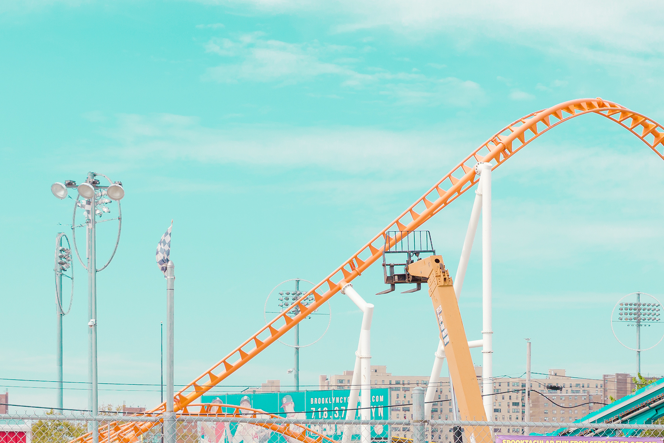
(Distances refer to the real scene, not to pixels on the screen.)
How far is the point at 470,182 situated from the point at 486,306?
6.10 m

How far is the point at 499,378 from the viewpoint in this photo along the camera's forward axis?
54.1m

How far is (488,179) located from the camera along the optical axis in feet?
127

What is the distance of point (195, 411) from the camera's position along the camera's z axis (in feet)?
145

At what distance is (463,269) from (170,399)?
30656 mm

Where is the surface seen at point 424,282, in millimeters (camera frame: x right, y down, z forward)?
(2772, 1840, 38717)

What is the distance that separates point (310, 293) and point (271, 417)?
32.3 meters

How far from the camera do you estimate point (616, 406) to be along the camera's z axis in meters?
34.4

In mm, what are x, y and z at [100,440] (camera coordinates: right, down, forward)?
(-7494, 7091, 41285)

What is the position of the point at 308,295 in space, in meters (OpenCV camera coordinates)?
(-0.76, 2.42, 42.00)

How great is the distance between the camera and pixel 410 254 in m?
40.6

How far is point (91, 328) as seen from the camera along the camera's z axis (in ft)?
112

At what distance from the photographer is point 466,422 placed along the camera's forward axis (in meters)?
9.25

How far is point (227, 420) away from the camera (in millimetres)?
10625

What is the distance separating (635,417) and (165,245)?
17.3 m

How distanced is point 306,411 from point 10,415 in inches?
1841

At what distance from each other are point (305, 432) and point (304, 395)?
12.2 m

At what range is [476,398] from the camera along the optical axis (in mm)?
33215
